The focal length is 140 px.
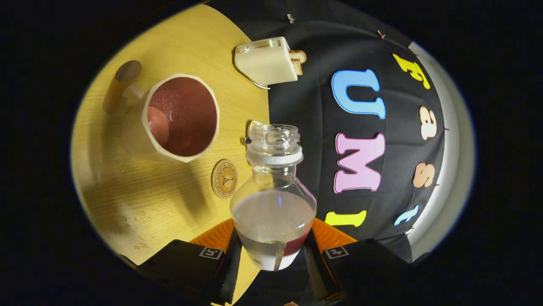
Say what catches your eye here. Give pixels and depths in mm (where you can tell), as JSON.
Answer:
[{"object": "cream toaster", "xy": [267, 62], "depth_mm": 291}, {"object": "cup", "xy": [180, 119]}, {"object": "bench", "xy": [170, 46]}, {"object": "coaster", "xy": [224, 178], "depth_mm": 285}, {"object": "bottle", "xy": [274, 199], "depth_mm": 85}, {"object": "wooden handle", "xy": [121, 85]}]

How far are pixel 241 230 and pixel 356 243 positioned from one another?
0.09 meters

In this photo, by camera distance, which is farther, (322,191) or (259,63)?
(322,191)

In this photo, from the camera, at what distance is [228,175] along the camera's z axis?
0.978 feet

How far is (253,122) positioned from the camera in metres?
0.43

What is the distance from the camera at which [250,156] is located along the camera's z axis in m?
0.08

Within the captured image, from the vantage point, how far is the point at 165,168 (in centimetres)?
15.8

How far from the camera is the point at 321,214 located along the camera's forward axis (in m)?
0.78

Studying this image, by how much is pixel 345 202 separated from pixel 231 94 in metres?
0.83

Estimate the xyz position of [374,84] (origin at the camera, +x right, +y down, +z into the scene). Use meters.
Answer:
(0.545, -0.466, 0.508)

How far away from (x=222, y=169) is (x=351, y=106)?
67.0 centimetres

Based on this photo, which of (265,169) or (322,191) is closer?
(265,169)

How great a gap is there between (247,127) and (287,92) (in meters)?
0.39

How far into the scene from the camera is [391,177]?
2.012 feet

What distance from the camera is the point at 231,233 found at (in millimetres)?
98

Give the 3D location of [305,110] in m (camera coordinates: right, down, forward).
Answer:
(0.150, -0.277, 0.648)

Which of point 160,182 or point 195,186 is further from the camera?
point 195,186

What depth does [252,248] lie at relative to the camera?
0.09 meters
